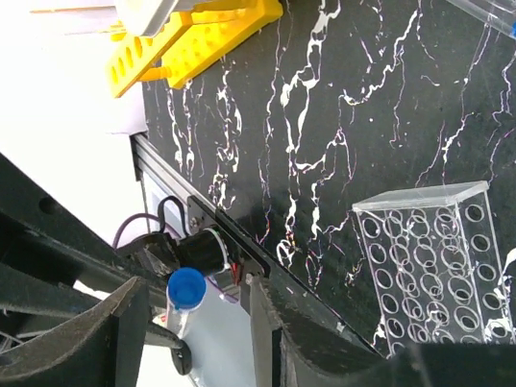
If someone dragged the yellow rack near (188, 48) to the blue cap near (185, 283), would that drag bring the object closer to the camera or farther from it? Closer
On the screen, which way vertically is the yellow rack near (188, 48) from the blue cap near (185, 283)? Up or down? Up
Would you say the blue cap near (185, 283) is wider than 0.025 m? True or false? False
